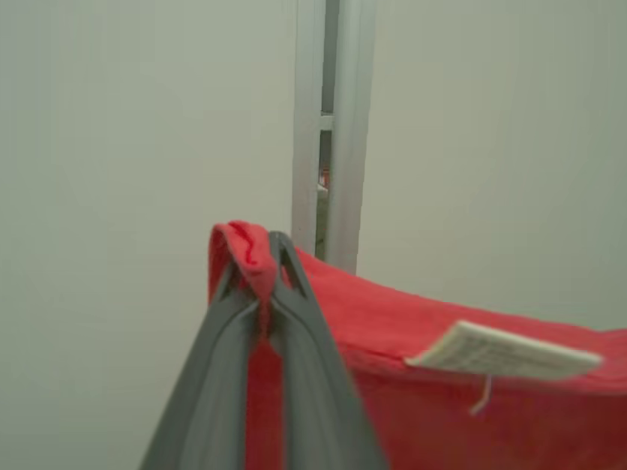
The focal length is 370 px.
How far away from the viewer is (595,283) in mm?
592

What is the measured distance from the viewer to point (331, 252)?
1.435ft

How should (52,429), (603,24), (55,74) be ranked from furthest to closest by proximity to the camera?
(603,24), (52,429), (55,74)

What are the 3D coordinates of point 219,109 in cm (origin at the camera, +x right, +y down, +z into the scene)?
(-9.4, -12.8, 35.8)

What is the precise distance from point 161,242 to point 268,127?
16.5 cm

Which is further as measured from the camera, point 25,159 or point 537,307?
point 537,307

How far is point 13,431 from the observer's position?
350 millimetres

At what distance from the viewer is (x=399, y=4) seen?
1.301 ft

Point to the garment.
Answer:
(484,432)

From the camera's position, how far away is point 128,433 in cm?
39.5

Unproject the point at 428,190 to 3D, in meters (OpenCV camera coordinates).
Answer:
(0.135, -0.053, 0.463)

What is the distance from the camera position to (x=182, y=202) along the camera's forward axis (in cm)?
36.4

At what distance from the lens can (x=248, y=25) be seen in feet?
1.150

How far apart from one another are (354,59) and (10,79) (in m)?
0.341

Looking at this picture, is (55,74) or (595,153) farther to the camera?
(595,153)

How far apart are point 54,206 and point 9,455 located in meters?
0.292

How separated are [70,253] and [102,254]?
3.2 centimetres

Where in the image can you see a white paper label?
[502,352]

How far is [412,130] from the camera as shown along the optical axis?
0.437m
